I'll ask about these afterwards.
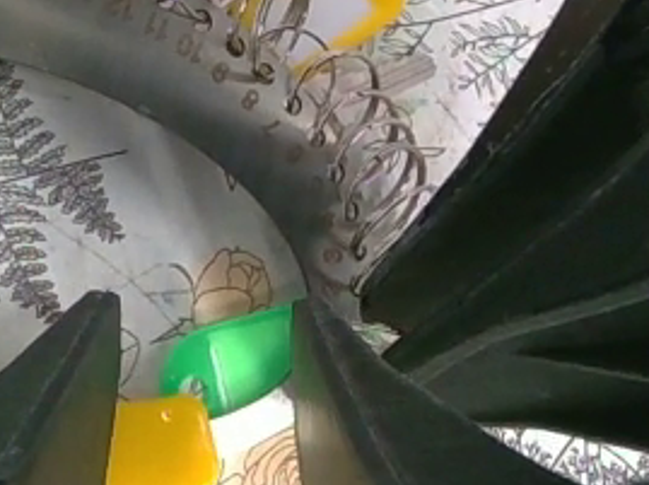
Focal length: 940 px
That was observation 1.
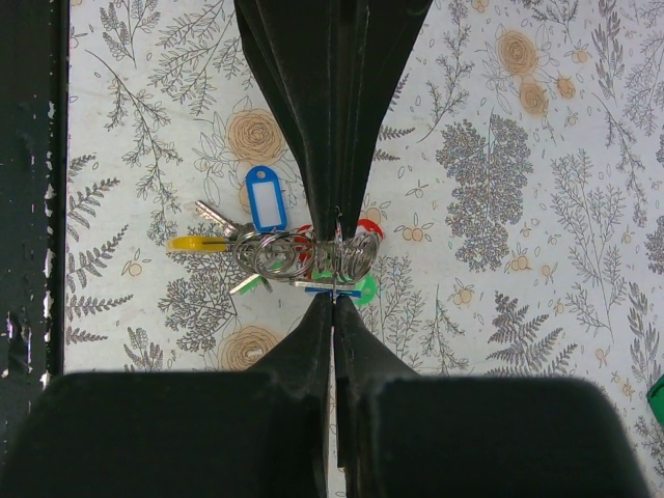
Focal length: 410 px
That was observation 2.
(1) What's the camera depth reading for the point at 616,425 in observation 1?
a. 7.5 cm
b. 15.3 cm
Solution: b
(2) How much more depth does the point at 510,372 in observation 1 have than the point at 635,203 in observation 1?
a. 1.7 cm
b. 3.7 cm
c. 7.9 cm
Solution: b
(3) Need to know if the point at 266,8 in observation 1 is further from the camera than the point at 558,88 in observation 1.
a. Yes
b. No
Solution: a
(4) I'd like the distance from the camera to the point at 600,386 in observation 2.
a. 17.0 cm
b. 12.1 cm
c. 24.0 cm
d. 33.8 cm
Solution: d
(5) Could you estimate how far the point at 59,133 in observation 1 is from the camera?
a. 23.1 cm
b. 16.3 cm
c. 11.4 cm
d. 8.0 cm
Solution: b
